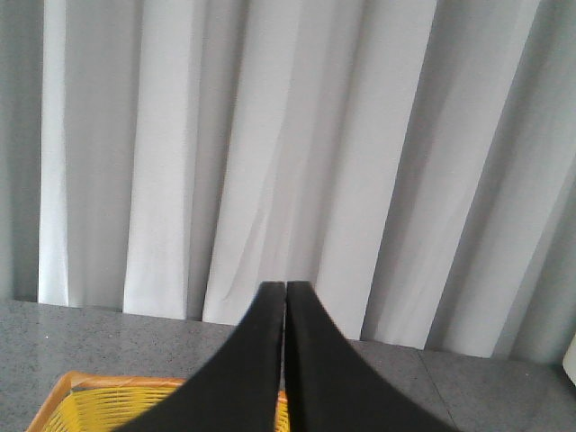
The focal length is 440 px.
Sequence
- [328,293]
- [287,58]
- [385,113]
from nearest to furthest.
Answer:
[287,58] < [385,113] < [328,293]

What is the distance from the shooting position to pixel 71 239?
0.689m

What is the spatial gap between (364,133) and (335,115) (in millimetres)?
58

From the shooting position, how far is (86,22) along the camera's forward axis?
23.36 inches

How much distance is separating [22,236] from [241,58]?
0.453 metres

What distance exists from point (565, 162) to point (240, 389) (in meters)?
0.766

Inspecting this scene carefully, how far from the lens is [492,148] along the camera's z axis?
28.35 inches

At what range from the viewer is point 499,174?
727 mm

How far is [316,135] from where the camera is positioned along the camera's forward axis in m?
0.681

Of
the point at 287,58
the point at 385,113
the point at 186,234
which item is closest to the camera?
the point at 287,58

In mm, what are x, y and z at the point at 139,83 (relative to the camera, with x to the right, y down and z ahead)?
(-202, -170, 619)

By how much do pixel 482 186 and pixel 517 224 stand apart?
0.270 feet

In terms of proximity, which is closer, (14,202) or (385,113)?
(385,113)

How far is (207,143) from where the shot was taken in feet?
2.210

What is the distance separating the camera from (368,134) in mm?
656

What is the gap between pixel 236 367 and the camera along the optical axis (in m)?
0.073

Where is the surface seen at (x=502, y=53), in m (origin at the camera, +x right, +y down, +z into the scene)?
(0.299, -0.209, 0.616)

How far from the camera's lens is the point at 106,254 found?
2.401 feet

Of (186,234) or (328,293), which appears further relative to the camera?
(328,293)

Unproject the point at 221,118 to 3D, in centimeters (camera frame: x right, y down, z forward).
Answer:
(-9.6, -13.3, 67.4)

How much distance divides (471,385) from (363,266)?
0.885ft

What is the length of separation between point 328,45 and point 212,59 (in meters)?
0.167
